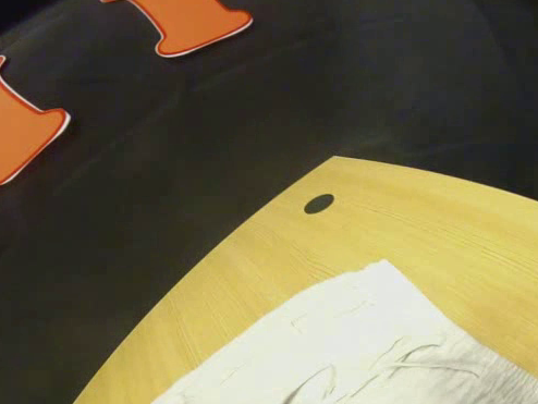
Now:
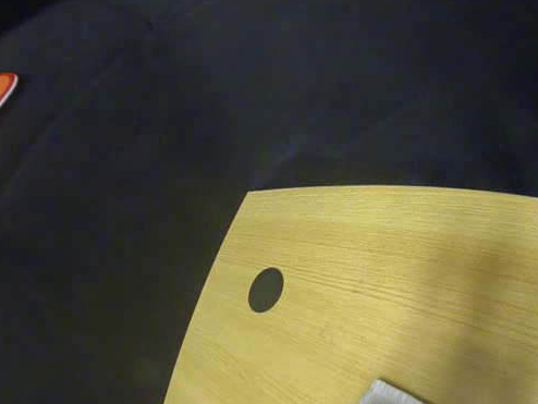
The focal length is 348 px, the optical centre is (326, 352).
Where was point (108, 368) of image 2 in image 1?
[181, 218]
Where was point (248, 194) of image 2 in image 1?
[334, 156]
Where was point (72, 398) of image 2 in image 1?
[144, 224]
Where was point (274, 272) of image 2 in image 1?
[330, 196]
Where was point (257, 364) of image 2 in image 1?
[294, 240]
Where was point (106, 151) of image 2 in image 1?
[268, 87]
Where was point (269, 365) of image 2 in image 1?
[302, 241]
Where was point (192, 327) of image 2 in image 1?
[253, 220]
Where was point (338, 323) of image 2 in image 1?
[359, 224]
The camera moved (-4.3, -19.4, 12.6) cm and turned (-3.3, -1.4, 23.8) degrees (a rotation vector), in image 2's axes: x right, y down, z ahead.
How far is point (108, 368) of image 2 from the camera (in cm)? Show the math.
Same point in image 1: (181, 218)
Lens distortion: too large to triangulate
Estimated depth ≈ 39.3 cm
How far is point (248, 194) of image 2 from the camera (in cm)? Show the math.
Same point in image 1: (334, 156)
Lens distortion: too large to triangulate
Estimated depth ≈ 45.8 cm
